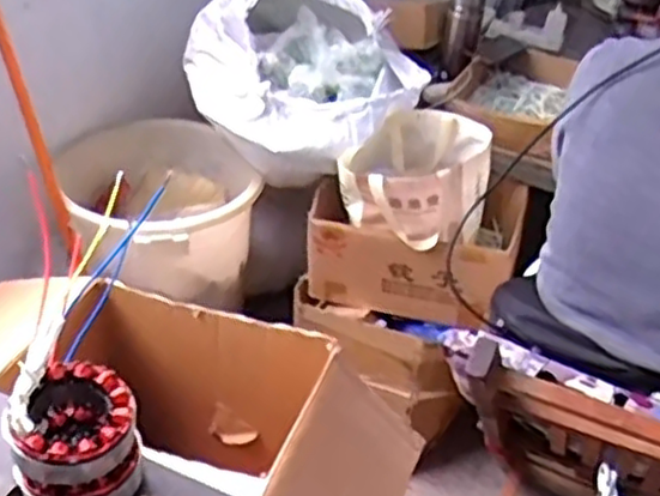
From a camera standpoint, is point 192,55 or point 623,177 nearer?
point 623,177

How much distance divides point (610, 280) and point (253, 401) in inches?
21.96

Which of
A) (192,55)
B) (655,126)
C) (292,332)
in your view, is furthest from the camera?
(192,55)

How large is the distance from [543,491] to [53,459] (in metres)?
1.22

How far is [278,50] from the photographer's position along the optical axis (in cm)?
157.5

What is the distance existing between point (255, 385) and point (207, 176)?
677mm

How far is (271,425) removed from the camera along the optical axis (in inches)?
50.94

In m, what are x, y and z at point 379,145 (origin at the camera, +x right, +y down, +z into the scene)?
(0.088, -0.184, 1.483)

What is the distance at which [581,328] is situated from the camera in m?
1.14

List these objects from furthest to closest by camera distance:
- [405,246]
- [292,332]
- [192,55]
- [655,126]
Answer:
[192,55], [405,246], [292,332], [655,126]

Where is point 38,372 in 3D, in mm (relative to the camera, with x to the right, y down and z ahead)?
(-208, 89, 586)

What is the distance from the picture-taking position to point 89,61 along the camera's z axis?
1709 millimetres

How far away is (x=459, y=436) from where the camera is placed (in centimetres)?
156.7

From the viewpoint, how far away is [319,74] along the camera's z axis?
5.138 feet

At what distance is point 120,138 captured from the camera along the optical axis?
174.7 cm

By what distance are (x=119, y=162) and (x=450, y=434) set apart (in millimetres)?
902

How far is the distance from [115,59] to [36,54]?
7.57 inches

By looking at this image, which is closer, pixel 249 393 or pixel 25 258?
pixel 249 393

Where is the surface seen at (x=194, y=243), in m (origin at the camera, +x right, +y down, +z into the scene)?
(-0.247, -0.008, 1.499)

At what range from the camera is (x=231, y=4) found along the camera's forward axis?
1579 mm

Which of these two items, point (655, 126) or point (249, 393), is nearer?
point (655, 126)

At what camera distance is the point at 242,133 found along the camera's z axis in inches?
59.19

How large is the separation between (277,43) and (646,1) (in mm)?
819
